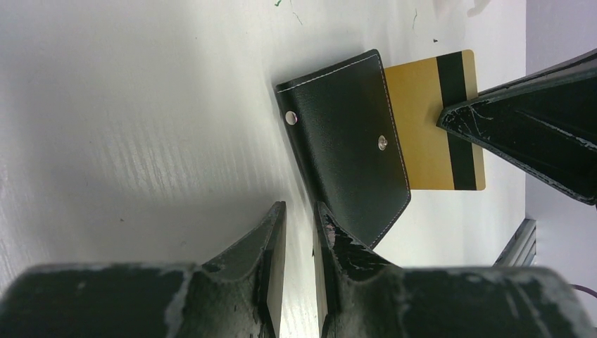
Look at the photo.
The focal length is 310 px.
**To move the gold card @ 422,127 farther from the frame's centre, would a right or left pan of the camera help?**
left

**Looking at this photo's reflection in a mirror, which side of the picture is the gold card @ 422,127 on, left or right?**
left

